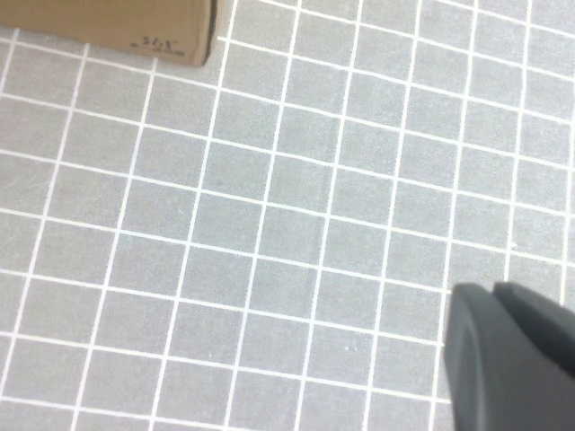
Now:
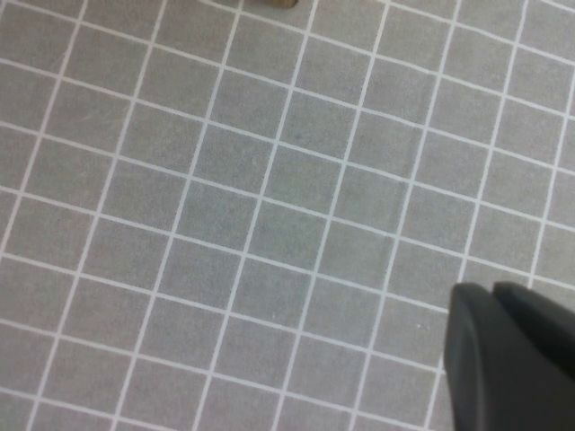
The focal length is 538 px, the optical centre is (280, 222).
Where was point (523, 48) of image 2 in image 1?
[415, 86]
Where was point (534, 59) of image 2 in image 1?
[426, 96]
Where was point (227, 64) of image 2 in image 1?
[146, 122]
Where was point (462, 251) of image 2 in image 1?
[379, 275]
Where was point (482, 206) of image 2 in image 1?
[392, 232]
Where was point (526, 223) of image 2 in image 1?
[433, 243]
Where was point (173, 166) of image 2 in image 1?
[101, 222]
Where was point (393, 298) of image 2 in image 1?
[320, 325]
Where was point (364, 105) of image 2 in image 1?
[277, 149]
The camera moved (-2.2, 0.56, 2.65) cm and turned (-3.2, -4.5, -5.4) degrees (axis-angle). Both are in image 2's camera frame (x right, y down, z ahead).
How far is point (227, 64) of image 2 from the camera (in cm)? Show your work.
Match in image 1: (146, 122)
Lens distortion: small
With the camera's turn undone = (146, 122) rotated by (3.2, 4.5, 5.4) degrees = (200, 82)
Parallax in x = 200 - 227 = -27 px
Pixels from centre = 200 - 280 = -80 px
Depth = (focal length × move right - pixels from centre × move ahead) / parallax = (538 × (-2.2) - (-80) × 2.65) / (-27) = (-1183.6 - (-212)) / (-27) = -971.6 / (-27) = 36.0 cm
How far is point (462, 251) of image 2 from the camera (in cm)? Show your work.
Match in image 1: (379, 275)
Lens distortion: small
With the camera's turn undone = (379, 275) rotated by (3.2, 4.5, 5.4) degrees = (419, 257)
Parallax in x = 419 - 462 = -43 px
Pixels from centre = 419 - 280 = 139 px
Depth = (focal length × move right - pixels from centre × move ahead) / parallax = (538 × (-2.2) - 139 × 2.65) / (-43) = (-1183.6 - 368.35) / (-43) = -1551.95 / (-43) = 36.1 cm
